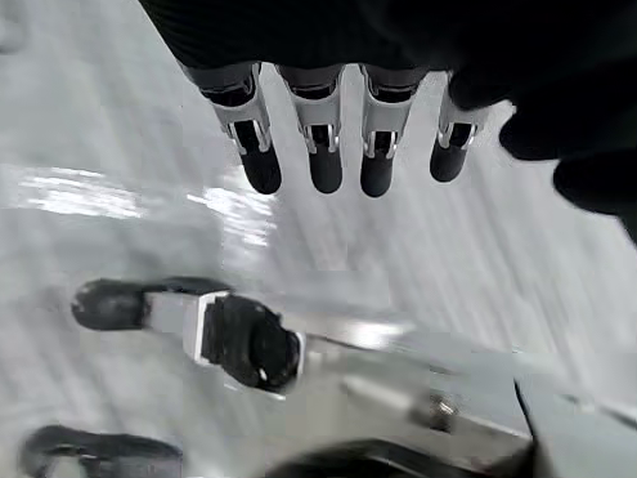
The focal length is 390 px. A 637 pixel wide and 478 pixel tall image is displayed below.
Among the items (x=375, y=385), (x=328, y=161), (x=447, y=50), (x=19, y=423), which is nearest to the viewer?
(x=447, y=50)

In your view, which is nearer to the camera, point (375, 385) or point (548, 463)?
point (548, 463)

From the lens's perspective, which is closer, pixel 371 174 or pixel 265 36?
pixel 265 36

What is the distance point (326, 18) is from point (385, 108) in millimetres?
78

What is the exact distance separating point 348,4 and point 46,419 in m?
0.684

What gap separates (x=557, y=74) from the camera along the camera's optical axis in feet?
0.181

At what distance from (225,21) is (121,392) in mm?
624

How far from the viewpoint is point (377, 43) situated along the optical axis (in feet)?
0.243

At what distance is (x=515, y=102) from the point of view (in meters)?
0.074

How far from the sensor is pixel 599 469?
0.278ft

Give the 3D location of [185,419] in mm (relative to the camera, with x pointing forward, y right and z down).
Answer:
(591, -196, 270)

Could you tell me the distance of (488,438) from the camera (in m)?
0.097

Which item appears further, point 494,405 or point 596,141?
point 494,405

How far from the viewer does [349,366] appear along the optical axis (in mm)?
129

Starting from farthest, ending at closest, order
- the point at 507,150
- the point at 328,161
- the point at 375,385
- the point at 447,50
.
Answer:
the point at 328,161 → the point at 375,385 → the point at 507,150 → the point at 447,50

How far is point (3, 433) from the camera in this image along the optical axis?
0.550 metres

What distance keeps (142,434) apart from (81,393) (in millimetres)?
101

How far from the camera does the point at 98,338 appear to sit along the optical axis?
580 millimetres

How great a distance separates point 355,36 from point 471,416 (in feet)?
0.316

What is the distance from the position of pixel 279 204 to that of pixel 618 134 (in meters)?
0.581

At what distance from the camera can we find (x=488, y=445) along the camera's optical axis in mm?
97

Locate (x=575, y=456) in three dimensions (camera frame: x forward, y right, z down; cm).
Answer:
(8.7, 6.3, 5.4)

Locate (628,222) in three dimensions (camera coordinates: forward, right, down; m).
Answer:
(0.082, 0.070, -0.004)
